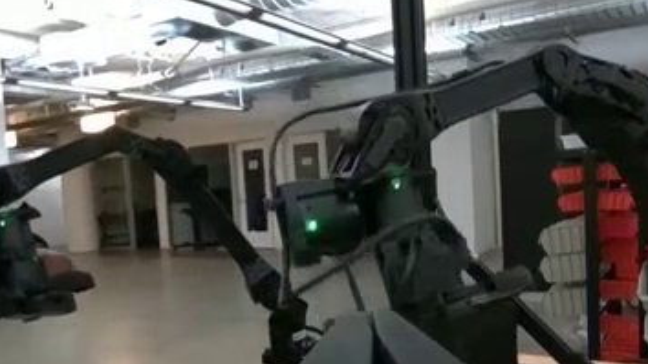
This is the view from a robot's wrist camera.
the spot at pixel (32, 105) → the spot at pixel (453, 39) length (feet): 11.8
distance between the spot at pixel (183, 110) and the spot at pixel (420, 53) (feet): 15.2
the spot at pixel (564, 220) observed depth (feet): 8.5
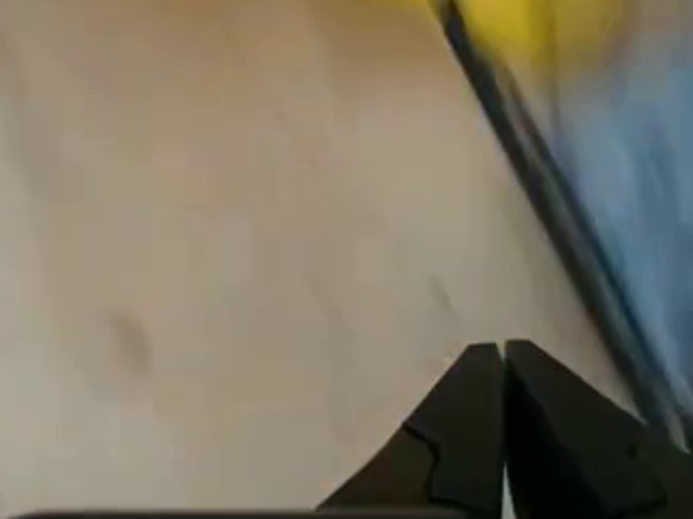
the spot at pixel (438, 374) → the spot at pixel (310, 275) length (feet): 0.2
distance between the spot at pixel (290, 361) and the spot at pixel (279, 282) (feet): 0.1
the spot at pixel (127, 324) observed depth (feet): 1.0
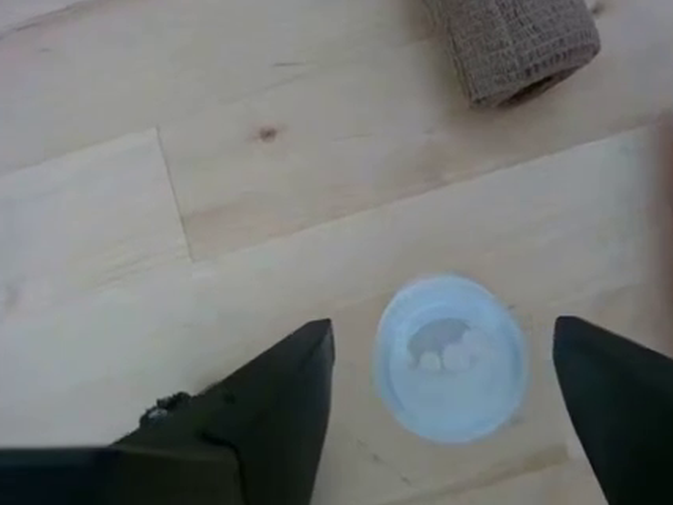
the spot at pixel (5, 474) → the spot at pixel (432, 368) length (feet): 0.4
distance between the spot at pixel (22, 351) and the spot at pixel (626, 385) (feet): 0.6
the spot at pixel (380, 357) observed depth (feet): 0.5
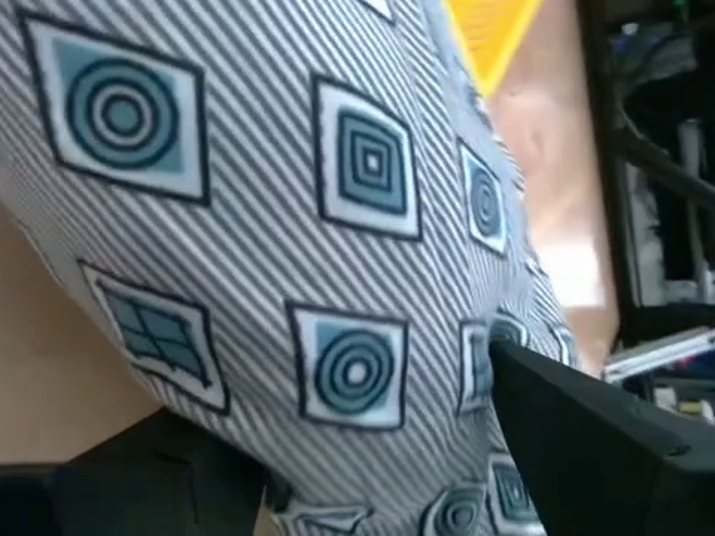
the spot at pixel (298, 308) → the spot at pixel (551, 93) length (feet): 1.4
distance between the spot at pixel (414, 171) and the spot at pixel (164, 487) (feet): 0.2
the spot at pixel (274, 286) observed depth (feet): 0.2
